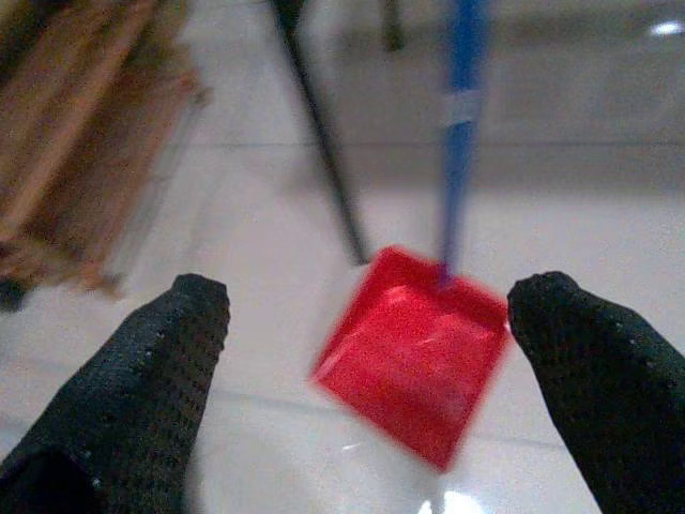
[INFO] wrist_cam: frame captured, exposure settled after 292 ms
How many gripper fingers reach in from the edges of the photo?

Two fingers

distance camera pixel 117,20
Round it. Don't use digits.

ninety centimetres

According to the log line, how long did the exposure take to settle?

292 ms

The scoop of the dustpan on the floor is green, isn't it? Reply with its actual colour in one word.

Red

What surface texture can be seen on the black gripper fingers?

They have a rough, mesh-like texture of small repeated marks.

